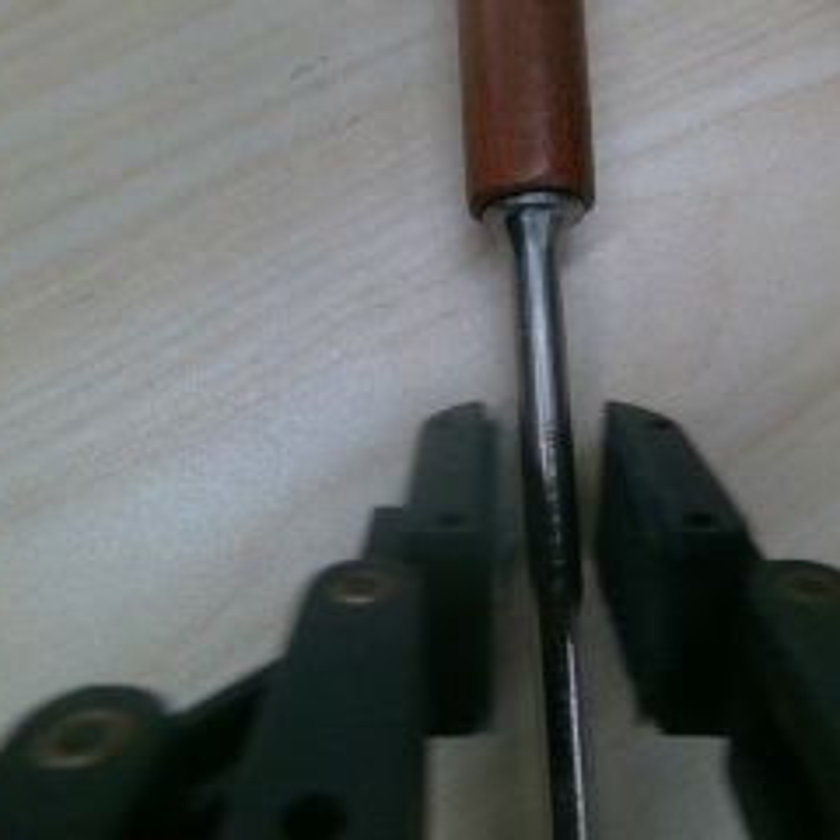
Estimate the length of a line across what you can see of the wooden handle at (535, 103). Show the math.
True size ≈ 1.4 cm
Edge pixels: (462, 108), (584, 101)
Size in pixels = √((584 - 462)² + (108 - 101)²) = 122 px
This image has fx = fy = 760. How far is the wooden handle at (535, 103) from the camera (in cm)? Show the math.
Distance from the camera = focal length × true size / size in pixels = 760 × 1.4 / 122 = 8.7 cm
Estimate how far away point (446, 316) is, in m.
0.115
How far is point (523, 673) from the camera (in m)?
0.095
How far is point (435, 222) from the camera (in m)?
0.115
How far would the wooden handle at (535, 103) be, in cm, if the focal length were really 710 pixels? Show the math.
Distance from the camera = focal length × true size / size in pixels = 710 × 1.4 / 122 = 8.1 cm
